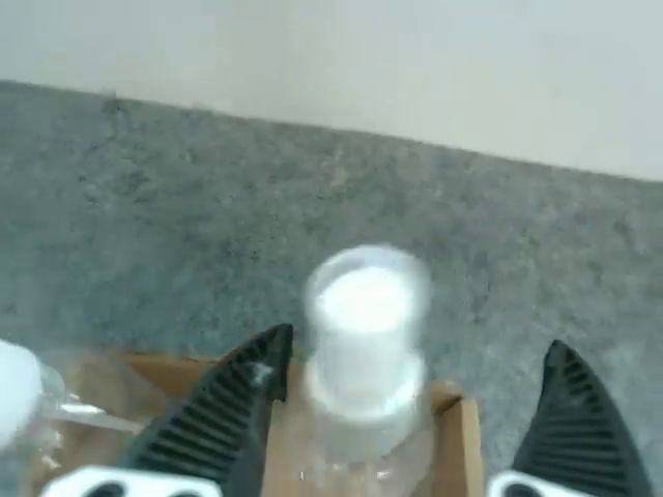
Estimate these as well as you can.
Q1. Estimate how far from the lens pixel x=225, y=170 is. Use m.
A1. 0.274 metres

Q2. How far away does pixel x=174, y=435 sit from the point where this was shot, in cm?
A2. 8.3 centimetres

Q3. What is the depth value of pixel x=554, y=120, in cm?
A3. 24.8 centimetres

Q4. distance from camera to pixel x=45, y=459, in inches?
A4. 4.5 inches

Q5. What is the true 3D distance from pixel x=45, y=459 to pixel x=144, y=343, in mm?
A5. 110 millimetres

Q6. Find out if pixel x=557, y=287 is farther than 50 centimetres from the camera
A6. no

